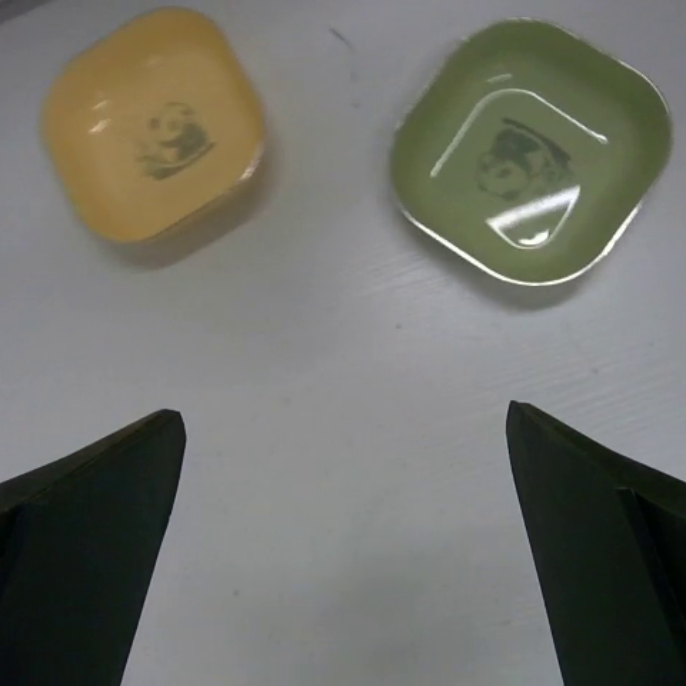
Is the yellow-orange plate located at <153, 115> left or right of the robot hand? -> left
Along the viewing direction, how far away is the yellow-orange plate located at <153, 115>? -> roughly 397 millimeters
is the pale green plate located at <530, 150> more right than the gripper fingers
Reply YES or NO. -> YES
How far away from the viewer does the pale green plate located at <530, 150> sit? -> roughly 353 millimeters
